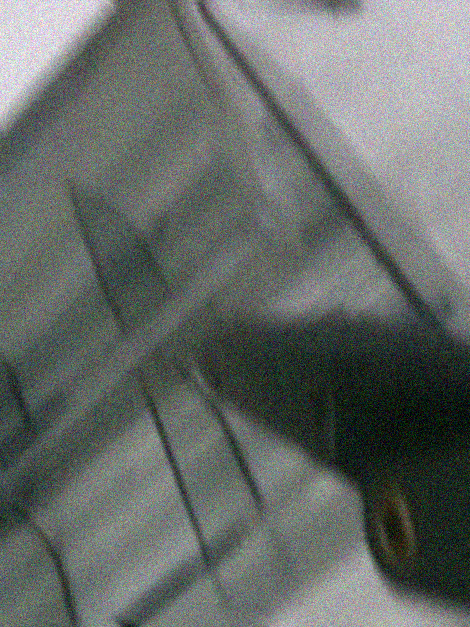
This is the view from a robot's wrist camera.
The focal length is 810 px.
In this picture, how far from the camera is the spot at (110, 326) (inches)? Roughly 8.9 inches.
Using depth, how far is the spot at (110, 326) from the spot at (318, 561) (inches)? Roughly 3.8 inches.
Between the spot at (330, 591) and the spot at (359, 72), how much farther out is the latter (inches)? Roughly 1.4 inches.
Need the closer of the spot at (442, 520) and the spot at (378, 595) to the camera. The spot at (442, 520).
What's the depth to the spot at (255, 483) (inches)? Roughly 7.1 inches.
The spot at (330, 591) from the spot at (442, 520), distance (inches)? Roughly 4.1 inches.
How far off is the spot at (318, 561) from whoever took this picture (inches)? Roughly 6.1 inches.
